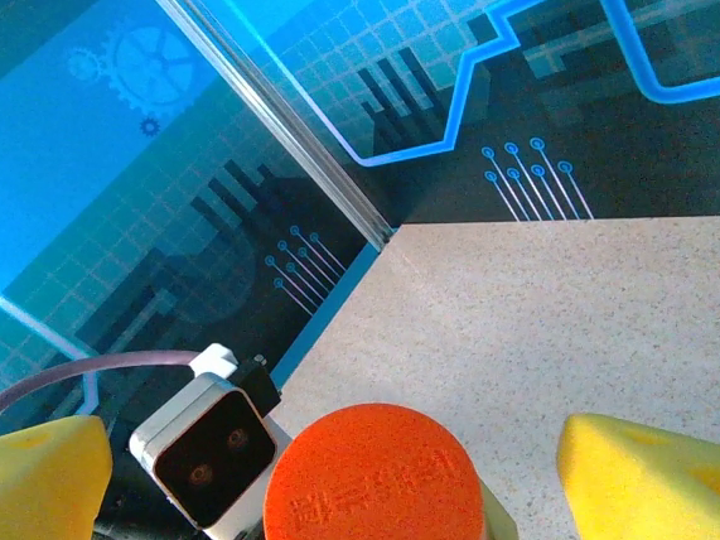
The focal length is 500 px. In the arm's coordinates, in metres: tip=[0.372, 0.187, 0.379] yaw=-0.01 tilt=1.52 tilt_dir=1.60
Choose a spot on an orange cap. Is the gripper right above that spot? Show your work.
Orange cap: pixel (375, 480)
Where the gripper would land: (412, 512)
Offset right in the picture ≈ -0.007 m
Offset up in the picture ≈ 0.008 m
Picture right, in the arm's axes = (cos(yaw), sin(yaw)) = (cos(-0.01), sin(-0.01)) = (1.000, -0.010)
Picture up, in the arm's axes = (-sin(yaw), cos(yaw)) = (0.010, 1.000)
Move = offset right × picture right + offset up × picture up = -0.007 × (1.000, -0.010) + 0.008 × (0.010, 1.000) = (-0.007, 0.008) m
Goal = tip + move = (0.372, 0.187) + (-0.007, 0.008) = (0.365, 0.195) m
Length of the move = √((-0.007)² + 0.008²) = 0.011 m
Lined up (within 0.02 m)? 0.011 < 0.02, so yes
